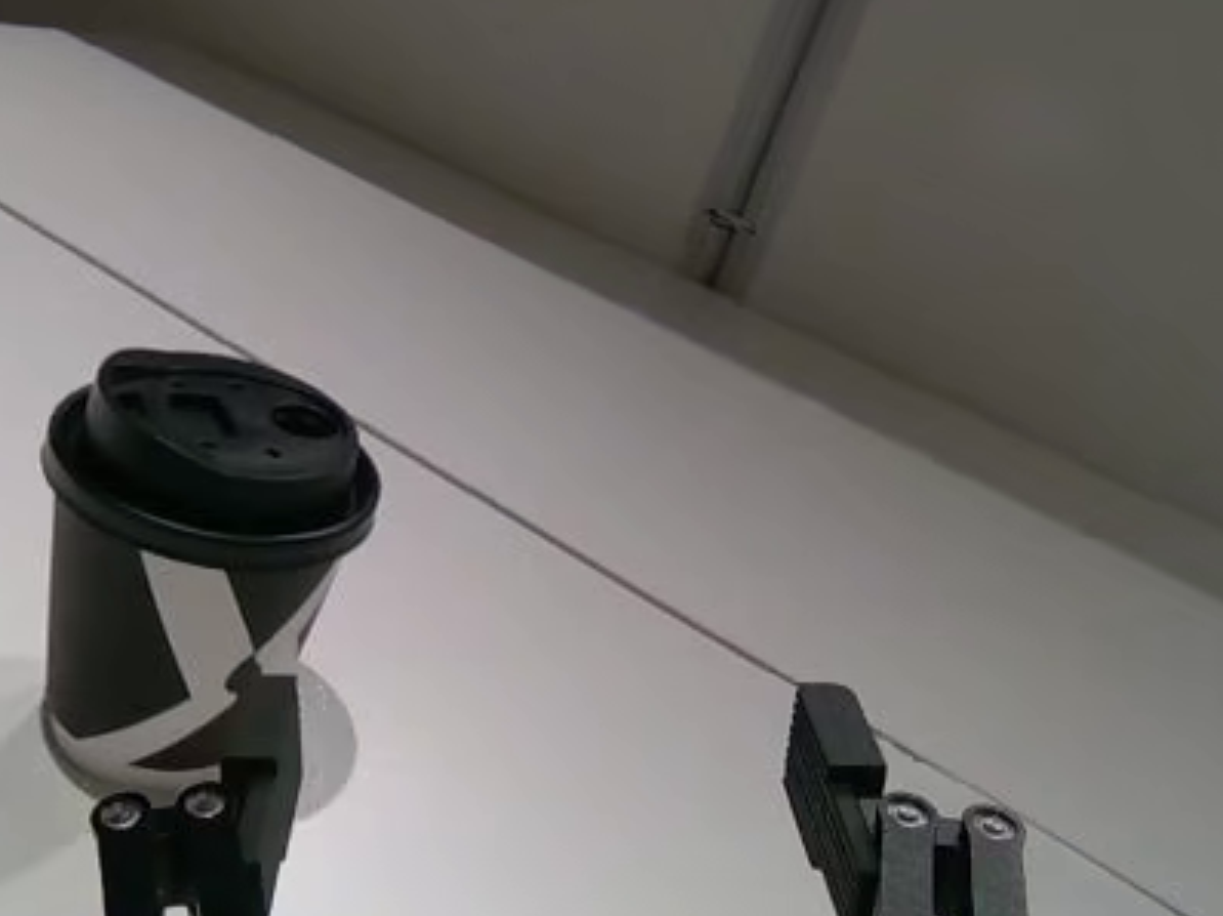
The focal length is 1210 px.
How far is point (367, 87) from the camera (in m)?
1.051
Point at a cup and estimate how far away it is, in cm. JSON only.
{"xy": [213, 484], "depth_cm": 26.5}
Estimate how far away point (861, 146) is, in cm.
83.6
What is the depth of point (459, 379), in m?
0.630
